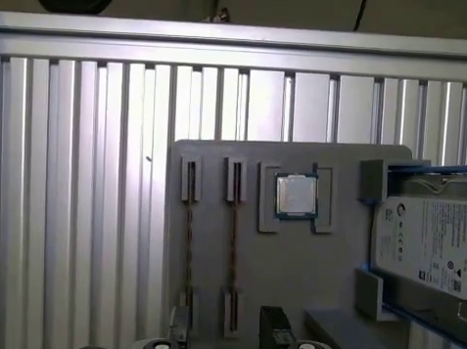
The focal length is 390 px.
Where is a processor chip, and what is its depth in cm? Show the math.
Location: (296, 189)
Opposite edges: (296, 174), (296, 218)
Size in the image = 218 - 174 = 44 px
Actual size ~ 3.6 cm
Distance from the camera = focal length * actual size / size in the image = 390 * 3.6 / 44 = 31.9 cm
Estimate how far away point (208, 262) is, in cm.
32.6
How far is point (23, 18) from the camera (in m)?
0.312
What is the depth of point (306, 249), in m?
0.330
